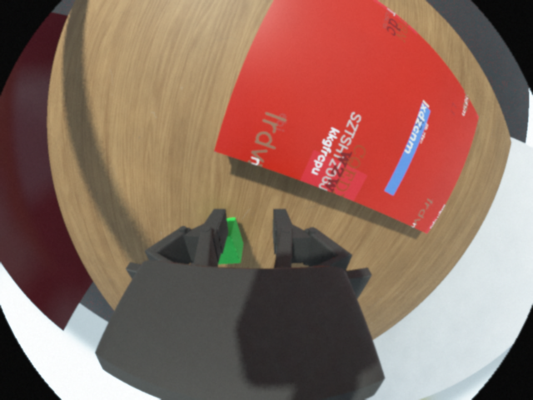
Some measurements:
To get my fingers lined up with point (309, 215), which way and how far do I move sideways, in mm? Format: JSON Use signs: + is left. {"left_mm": -51}
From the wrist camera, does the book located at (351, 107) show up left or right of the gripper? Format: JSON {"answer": "right"}
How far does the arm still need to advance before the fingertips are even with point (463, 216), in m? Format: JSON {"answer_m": 0.021}
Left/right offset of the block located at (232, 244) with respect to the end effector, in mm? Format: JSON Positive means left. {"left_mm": 14}
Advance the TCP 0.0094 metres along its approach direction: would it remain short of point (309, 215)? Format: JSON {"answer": true}
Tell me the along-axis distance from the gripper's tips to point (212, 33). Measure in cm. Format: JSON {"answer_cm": 2.1}
